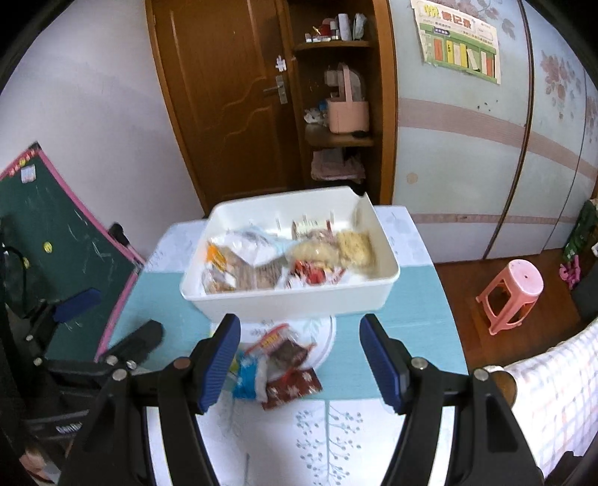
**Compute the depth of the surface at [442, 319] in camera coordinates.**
305 mm.

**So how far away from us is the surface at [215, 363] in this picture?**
79 mm.

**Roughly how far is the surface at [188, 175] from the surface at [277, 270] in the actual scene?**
1538 mm.

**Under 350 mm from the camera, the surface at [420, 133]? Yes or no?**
No.

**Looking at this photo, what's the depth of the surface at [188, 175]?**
1508 mm.

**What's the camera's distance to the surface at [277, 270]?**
367 mm.

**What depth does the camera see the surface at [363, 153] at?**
1057 mm.

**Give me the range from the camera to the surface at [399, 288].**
362 mm.

